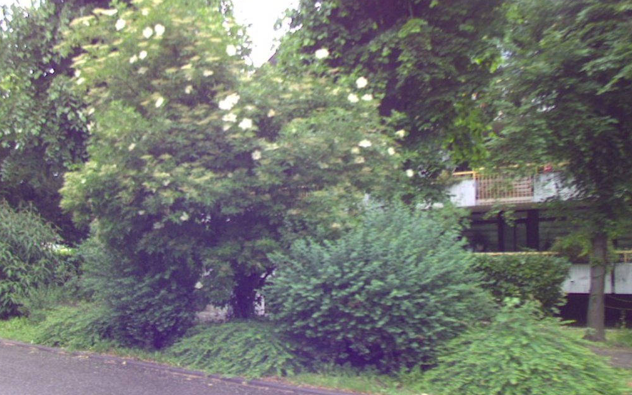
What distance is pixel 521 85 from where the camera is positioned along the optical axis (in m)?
10.6

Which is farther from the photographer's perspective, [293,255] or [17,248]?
[17,248]

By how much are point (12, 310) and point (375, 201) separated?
9387 mm

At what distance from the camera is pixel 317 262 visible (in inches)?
316

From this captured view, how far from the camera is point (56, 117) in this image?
15035mm

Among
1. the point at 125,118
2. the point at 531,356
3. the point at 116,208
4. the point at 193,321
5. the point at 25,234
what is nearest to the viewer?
the point at 531,356

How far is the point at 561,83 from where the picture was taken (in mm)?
10351

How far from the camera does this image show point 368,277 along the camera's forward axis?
7.90 meters

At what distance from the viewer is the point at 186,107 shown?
9.20m

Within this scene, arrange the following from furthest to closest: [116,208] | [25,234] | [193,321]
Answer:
1. [25,234]
2. [193,321]
3. [116,208]

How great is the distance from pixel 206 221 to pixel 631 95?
21.2 feet

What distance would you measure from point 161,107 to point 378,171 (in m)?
3.12

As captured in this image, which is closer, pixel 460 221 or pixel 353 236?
pixel 353 236

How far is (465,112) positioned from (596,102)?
3.58 meters

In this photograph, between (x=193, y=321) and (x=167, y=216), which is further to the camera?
(x=193, y=321)

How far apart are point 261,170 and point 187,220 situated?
4.02 ft

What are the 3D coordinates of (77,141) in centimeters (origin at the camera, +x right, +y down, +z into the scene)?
(-621, -146, 1578)

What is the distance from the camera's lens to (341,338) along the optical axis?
793cm

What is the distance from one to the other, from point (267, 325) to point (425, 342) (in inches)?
86.6

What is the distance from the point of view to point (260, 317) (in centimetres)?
943

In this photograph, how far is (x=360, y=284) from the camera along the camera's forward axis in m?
7.88

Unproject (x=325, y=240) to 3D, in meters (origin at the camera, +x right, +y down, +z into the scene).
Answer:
(0.11, 0.56, 8.52)

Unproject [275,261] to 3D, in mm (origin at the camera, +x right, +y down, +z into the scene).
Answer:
(-526, 806, 8078)
